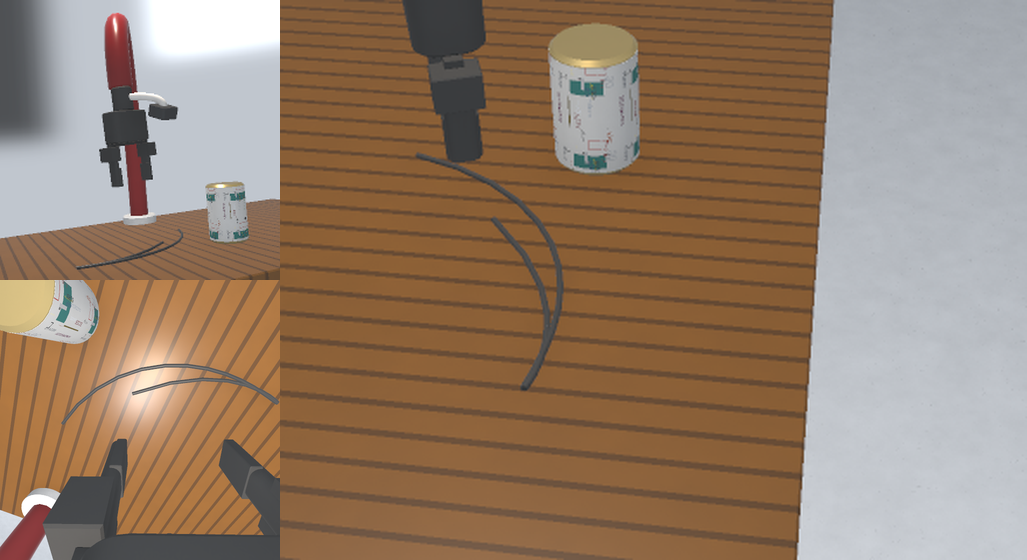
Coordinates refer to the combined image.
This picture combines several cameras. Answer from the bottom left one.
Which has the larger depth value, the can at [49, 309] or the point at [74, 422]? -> Between the can at [49, 309] and the point at [74, 422], the more distant from the lens is the point at [74, 422].
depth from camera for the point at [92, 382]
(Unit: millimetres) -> The distance from the camera to the point at [92, 382] is 244 millimetres.
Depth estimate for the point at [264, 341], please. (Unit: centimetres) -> Measured from the camera, the point at [264, 341] is 20.9 centimetres away.
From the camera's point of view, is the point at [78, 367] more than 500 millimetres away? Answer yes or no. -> No.
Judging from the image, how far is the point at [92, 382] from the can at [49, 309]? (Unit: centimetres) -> The point at [92, 382] and the can at [49, 309] sit about 12.6 centimetres from each other.
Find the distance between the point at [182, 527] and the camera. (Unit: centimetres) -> The camera sees the point at [182, 527] at a depth of 33.2 centimetres.
